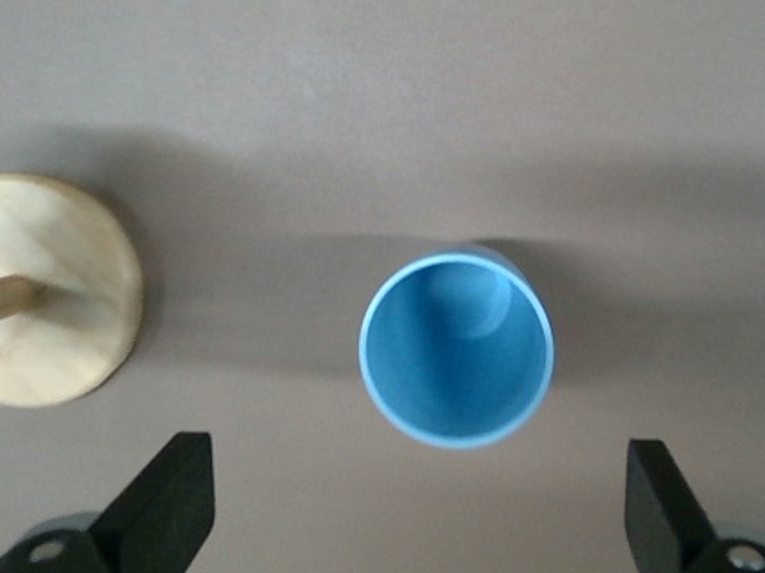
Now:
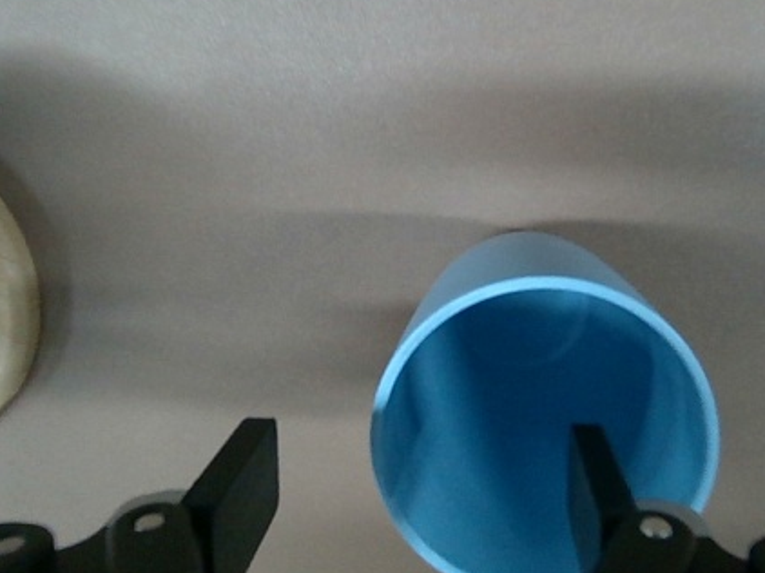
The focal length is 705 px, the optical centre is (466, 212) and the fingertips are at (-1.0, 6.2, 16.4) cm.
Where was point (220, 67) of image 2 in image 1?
[268, 140]
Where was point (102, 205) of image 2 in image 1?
[188, 231]
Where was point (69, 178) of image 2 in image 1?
[167, 213]
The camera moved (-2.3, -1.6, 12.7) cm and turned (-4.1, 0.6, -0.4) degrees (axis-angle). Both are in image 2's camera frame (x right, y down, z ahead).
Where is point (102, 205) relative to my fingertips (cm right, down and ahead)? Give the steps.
In image 1: (188, 231)
Lens distortion: small
With the camera's turn undone = (188, 231) rotated by (4.1, -0.6, 0.4) degrees = (179, 179)
Shift in x = 179 − 102 = 77 px
Pixels from centre = 179 − 466 = -287 px
Depth = (focal length × move right − pixels from centre × move ahead) ÷ shift = (705 × (-2.3) − (-287) × 12.7) ÷ 77 = (-1621.5 − (-3644.9)) ÷ 77 = 2023.4 ÷ 77 = 26.3 cm
Right of the camera = (x − centre x) × depth ÷ focal length = (102 − 466) × 26.3 ÷ 705 = -13.6 cm
Down from the camera = (y − centre y) × depth ÷ focal length = (205 − 212) × 26.3 ÷ 705 = -0.3 cm
Offset = (right, down, depth) − fingertips = (-13.6, -0.3, 26.3) − (-1.0, 6.2, 16.4) = (-12.6, -6.5, 9.9) cm
Between the fingers? no
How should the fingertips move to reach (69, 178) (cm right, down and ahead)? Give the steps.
In image 1: (167, 213)
Lens distortion: small
With the camera's turn undone = (167, 213) rotated by (4.1, -0.6, 0.4) degrees = (158, 160)
Shift in x = 158 − 69 = 89 px
Pixels from centre = 158 − 466 = -308 px
Depth = (focal length × move right − pixels from centre × move ahead) ÷ shift = (705 × (-2.3) − (-308) × 12.7) ÷ 89 = (-1621.5 − (-3911.6)) ÷ 89 = 2290.1 ÷ 89 = 25.7 cm
Right of the camera = (x − centre x) × depth ÷ focal length = (69 − 466) × 25.7 ÷ 705 = -14.5 cm
Down from the camera = (y − centre y) × depth ÷ focal length = (178 − 212) × 25.7 ÷ 705 = -1.2 cm
Offset = (right, down, depth) − fingertips = (-14.5, -1.2, 25.7) − (-1.0, 6.2, 16.4) = (-13.5, -7.4, 9.3) cm
Between the fingers? no
